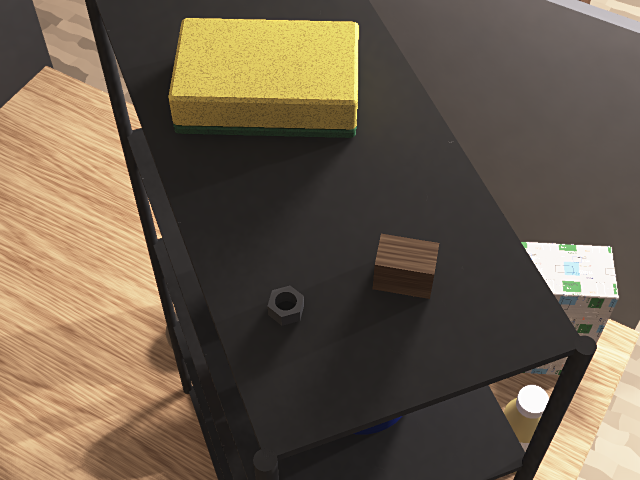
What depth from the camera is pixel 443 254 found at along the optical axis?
18.94 inches

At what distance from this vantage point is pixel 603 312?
972 mm

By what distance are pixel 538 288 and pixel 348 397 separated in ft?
0.372

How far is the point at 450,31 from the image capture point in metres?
1.312

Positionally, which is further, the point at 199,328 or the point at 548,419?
the point at 199,328

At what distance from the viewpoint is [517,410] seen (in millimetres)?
932

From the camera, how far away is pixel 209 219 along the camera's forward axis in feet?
1.621

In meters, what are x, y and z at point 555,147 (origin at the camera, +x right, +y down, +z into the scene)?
(0.344, -0.135, 1.369)

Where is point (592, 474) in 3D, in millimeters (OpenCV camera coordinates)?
(495, 426, 1703)

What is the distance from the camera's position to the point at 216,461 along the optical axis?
3.338 ft

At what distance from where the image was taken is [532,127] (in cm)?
136.3

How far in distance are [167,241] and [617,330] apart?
0.662 meters

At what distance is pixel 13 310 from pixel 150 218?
41.3 cm

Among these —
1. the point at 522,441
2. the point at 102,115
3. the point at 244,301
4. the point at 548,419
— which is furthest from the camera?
the point at 102,115

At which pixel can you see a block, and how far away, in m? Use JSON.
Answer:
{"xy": [405, 266], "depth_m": 0.450}

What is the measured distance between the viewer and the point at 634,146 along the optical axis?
1.290 meters

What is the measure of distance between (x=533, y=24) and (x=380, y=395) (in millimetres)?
906

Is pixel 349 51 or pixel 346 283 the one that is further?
pixel 349 51
